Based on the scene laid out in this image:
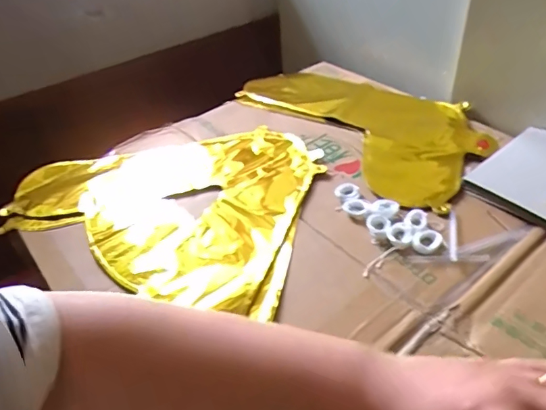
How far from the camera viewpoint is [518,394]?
0.761 feet

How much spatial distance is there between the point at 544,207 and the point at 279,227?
11.41 inches

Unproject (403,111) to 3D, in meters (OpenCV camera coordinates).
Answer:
(0.196, -0.140, 0.676)

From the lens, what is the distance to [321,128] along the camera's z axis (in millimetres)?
658

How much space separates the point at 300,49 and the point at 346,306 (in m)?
0.913

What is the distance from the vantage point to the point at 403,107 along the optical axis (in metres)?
0.687

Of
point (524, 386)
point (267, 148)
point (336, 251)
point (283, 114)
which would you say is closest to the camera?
point (524, 386)

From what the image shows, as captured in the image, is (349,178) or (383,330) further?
(349,178)

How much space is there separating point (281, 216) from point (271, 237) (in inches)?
1.44

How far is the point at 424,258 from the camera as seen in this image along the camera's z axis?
451mm

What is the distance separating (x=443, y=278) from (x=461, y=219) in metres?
0.093

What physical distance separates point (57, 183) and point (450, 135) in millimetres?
533

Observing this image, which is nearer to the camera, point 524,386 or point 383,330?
point 524,386

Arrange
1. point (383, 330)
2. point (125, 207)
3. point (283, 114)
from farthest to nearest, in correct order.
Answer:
1. point (283, 114)
2. point (125, 207)
3. point (383, 330)

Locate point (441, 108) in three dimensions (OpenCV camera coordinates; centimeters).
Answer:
(25.5, -14.6, 68.1)

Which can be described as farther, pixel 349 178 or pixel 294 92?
pixel 294 92

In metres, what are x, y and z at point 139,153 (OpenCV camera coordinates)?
(-0.186, -0.071, 0.626)

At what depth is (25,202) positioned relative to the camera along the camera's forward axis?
584 millimetres

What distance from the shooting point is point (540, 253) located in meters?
0.451

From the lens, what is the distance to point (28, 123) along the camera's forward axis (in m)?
0.906

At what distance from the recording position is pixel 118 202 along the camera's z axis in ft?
1.811

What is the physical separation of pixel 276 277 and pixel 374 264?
99 mm

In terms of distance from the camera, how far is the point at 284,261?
0.456m
